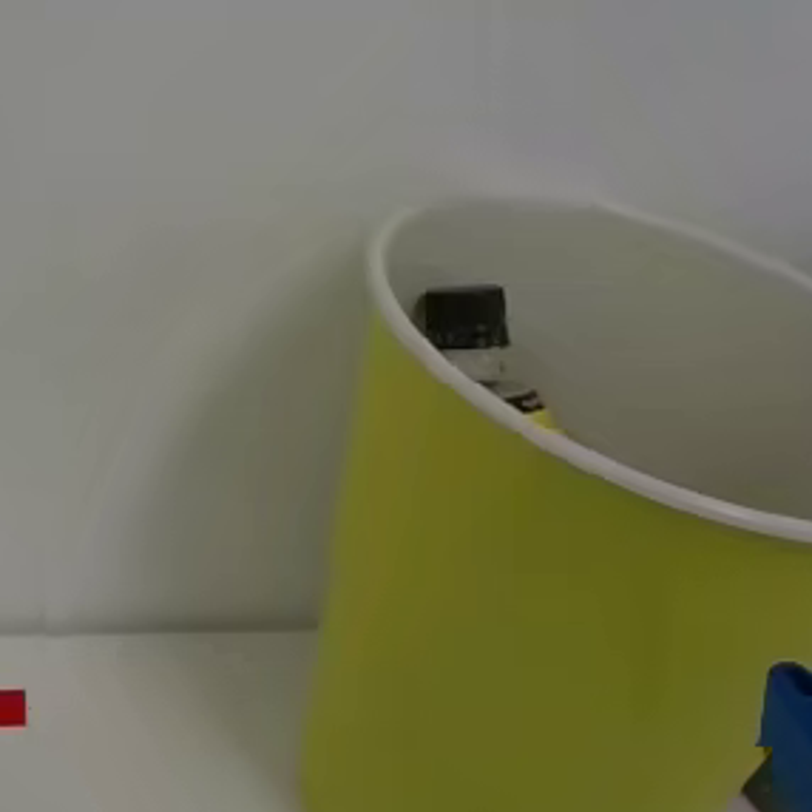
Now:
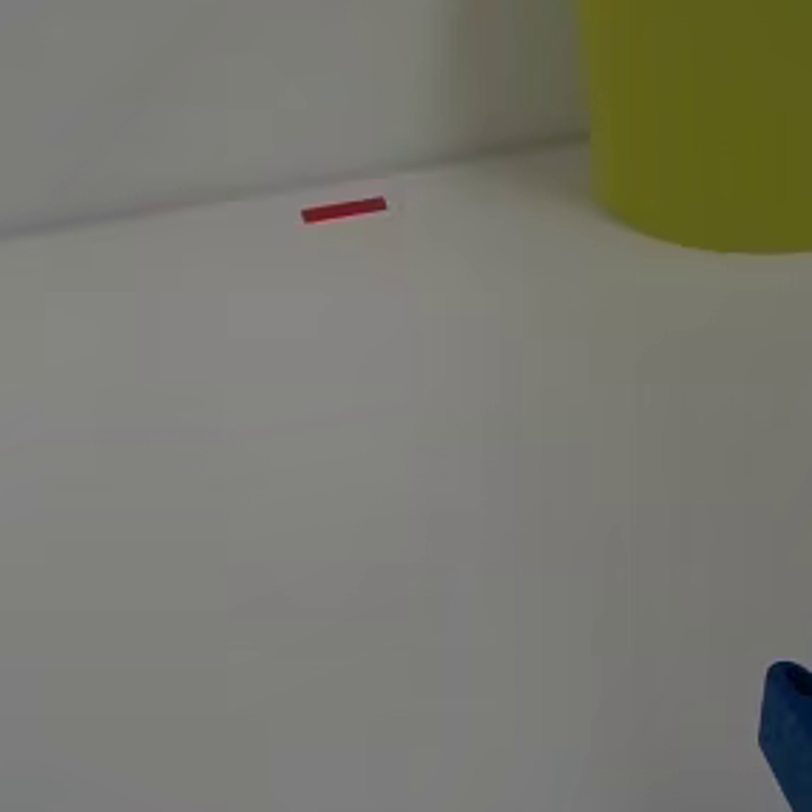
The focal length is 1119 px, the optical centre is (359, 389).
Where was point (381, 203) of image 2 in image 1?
[20, 703]
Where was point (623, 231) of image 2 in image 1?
out of view
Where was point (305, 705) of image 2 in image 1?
out of view
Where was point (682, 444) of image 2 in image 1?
out of view
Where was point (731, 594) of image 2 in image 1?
out of view
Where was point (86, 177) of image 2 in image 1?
out of view
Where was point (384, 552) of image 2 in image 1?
out of view
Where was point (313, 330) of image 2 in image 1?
out of view
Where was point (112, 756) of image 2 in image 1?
out of view
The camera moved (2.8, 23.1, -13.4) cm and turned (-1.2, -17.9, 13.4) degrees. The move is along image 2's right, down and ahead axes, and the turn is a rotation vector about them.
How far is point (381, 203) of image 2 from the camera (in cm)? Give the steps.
In image 1: (20, 703)
Lens distortion: small
Corrected for the turn = (20, 703) rotated by (1.2, 17.9, -13.4) degrees = (452, 695)
Shift in y = 695 - 203 = 492 px
Pixels from centre = 695 - 389 = 306 px
Depth = (focal length · move down - pixels from centre · move ahead) / shift = (1119 · 23.1 - 306 · (-13.4)) / 492 = (25848.9 - (-4100.4)) / 492 = 29949.3 / 492 = 60.9 cm
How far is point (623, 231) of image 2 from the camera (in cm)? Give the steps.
In image 1: out of view, so can't triangulate
Estimated depth ≈ 53.8 cm
